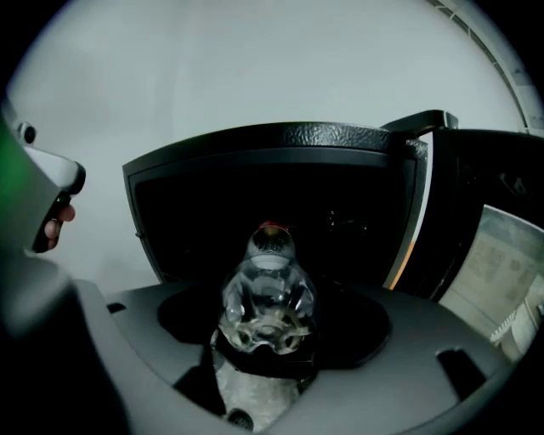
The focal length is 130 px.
Work out how far the surface at (253,119) is from the camera's viewpoint. -> 376mm
Work out how far the surface at (257,104) is from the camera's viewpoint. -> 357mm
Work out how far the surface at (354,107) is from the camera's viewpoint. -> 314mm
Work out how far the surface at (305,145) is from the camera's viewpoint. -> 88mm
Work out how far the surface at (229,99) is from the camera's viewpoint. -> 358mm
Work out how far the surface at (190,110) is from the camera's viewpoint. -> 375mm
I'd like the distance from the camera to the surface at (186,110). -> 374mm
How far is the surface at (257,104) located from the surface at (229,99)? -> 114mm
